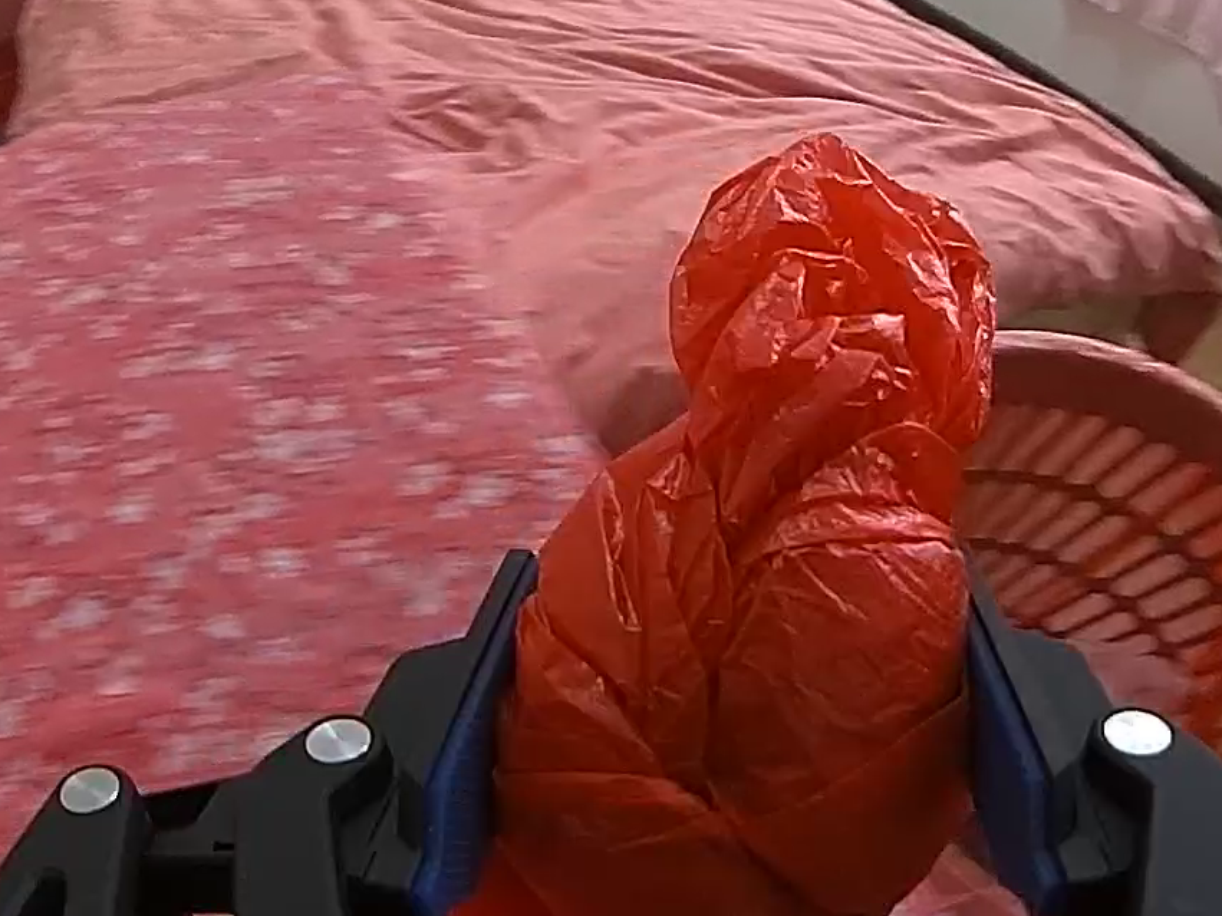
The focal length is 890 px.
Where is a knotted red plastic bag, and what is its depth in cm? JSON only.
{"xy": [733, 728], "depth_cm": 8.6}
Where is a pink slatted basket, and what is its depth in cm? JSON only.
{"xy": [1140, 521], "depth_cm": 41.2}
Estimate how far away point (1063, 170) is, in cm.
110.8
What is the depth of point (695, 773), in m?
0.084
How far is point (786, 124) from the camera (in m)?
1.036
